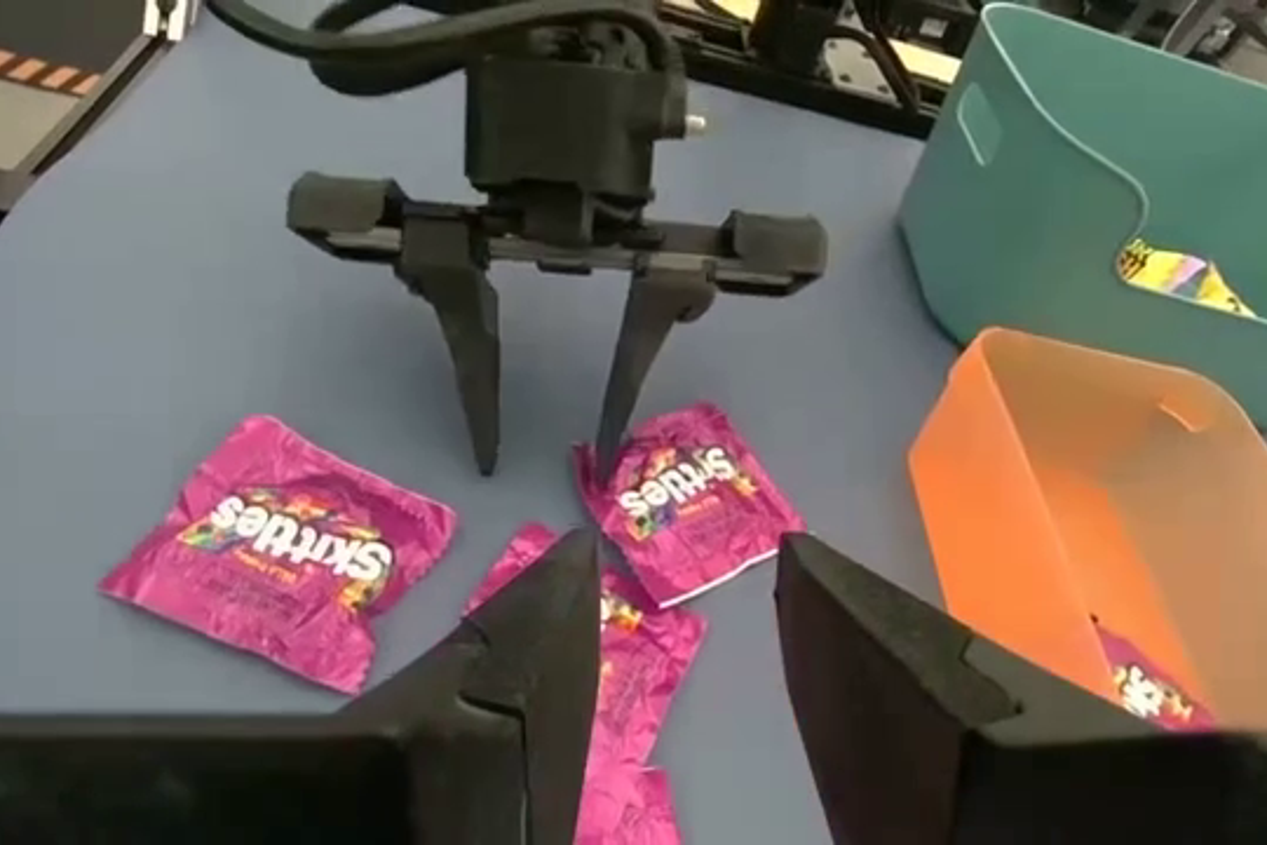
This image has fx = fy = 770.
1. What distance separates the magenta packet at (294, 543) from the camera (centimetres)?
23.5 centimetres
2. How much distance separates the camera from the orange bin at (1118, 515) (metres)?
0.347 metres
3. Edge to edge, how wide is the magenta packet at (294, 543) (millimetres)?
75 millimetres
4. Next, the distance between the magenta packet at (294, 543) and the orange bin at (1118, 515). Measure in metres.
0.347 metres
